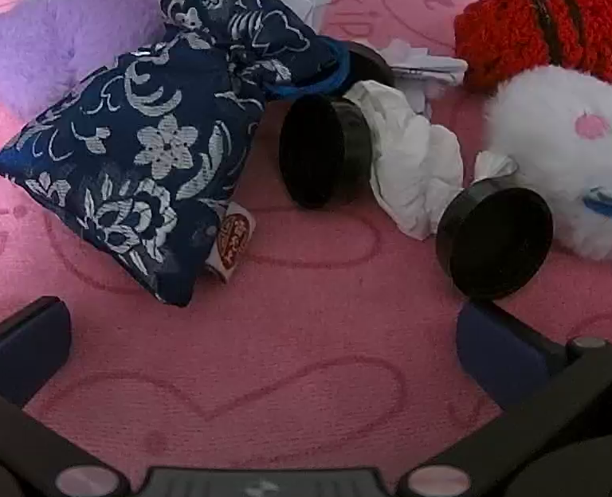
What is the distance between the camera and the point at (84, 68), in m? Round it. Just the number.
0.19

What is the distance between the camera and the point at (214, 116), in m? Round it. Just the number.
0.15

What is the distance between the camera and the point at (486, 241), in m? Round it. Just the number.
0.16

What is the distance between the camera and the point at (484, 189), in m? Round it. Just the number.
0.15

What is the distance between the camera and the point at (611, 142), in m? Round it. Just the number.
0.15

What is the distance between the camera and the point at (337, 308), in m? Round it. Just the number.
0.16

